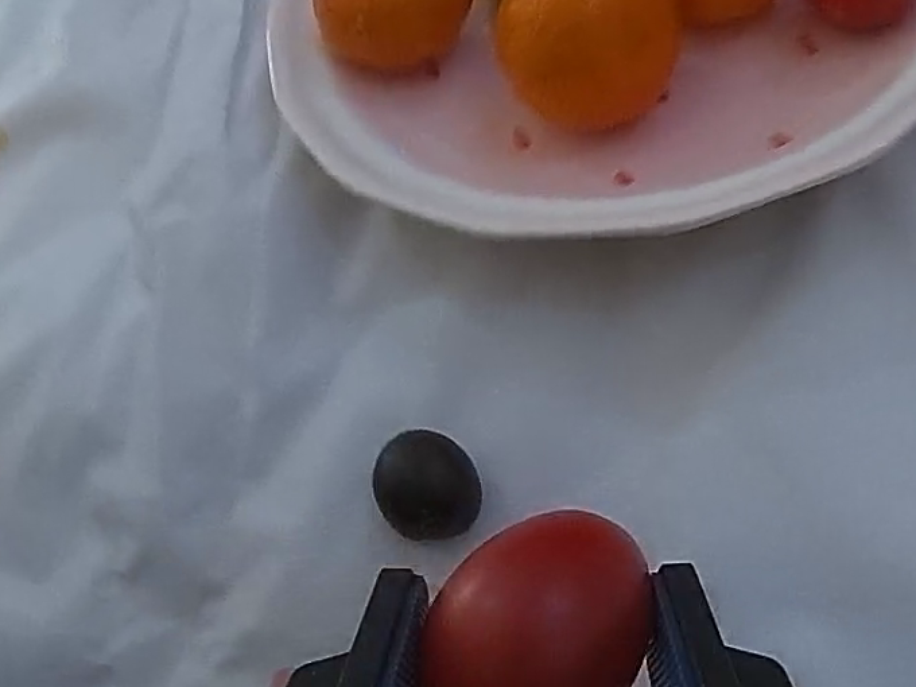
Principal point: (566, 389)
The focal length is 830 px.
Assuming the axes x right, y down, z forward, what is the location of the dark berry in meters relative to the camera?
(-0.023, 0.021, 0.168)
